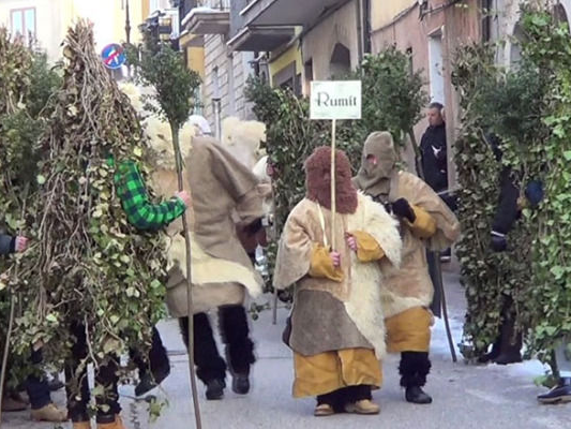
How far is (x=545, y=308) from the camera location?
9952 millimetres

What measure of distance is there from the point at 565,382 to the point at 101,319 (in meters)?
3.19

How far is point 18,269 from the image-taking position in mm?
8635

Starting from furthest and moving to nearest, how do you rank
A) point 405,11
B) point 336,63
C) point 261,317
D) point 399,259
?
1. point 336,63
2. point 405,11
3. point 261,317
4. point 399,259

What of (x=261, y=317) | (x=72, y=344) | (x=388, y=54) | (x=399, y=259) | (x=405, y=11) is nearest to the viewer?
(x=72, y=344)

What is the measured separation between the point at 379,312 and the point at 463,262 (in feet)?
7.40

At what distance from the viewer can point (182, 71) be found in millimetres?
9177

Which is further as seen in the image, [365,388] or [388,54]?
[388,54]

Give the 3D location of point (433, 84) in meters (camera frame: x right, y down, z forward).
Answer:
(1.99, -1.75, 22.29)

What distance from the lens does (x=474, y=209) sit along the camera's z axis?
11943 millimetres

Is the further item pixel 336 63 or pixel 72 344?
pixel 336 63

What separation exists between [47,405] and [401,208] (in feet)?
8.32

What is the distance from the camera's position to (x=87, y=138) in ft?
27.6

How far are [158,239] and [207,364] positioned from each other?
7.15ft

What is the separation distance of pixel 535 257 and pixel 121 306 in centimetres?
294

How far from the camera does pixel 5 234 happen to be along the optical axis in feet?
31.8

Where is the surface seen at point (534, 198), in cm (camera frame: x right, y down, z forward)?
(154, -10, 1023)

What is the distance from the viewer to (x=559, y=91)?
392 inches

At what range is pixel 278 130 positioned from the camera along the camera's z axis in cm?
1524

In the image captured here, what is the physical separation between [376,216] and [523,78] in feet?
4.29

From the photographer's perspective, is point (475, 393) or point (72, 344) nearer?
point (72, 344)

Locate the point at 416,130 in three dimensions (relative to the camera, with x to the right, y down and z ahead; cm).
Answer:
(181, -117, 2293)

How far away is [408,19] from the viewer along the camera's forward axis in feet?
76.9
